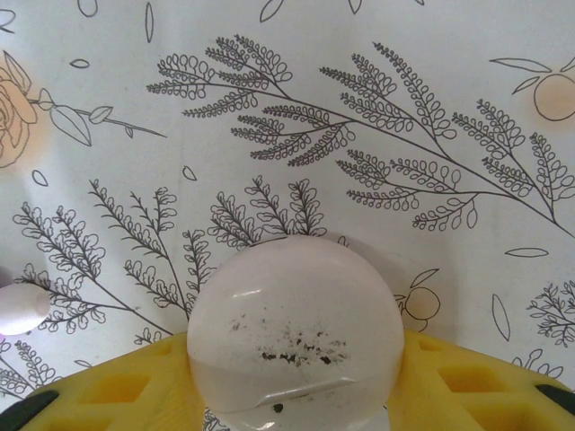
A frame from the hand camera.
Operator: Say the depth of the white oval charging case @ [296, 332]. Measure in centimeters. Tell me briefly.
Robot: About 7 cm.
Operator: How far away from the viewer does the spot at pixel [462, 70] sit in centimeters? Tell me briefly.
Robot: Roughly 8 cm from the viewpoint.
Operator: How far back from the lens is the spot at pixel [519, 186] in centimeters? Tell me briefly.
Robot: Depth: 9 cm.
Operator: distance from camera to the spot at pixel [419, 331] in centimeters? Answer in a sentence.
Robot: The depth is 9 cm.
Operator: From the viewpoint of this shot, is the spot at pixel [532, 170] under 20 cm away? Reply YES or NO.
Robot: YES
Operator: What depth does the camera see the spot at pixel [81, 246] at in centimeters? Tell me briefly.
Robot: Roughly 9 cm from the viewpoint.
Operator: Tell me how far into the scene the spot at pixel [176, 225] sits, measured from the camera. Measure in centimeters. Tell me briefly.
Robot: Close to 9 cm.
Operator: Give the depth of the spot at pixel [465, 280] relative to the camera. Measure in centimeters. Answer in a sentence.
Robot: I'd estimate 9 cm.
